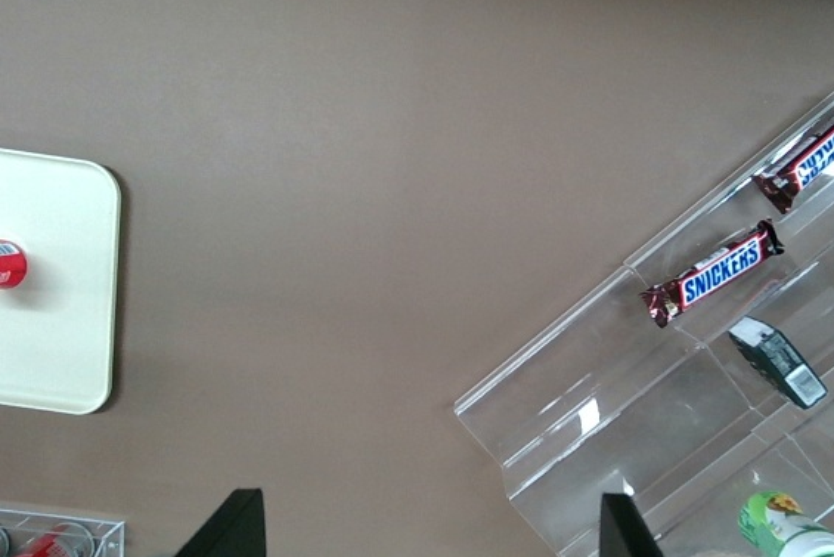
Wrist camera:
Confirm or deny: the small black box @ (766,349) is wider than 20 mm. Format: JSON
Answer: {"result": true}
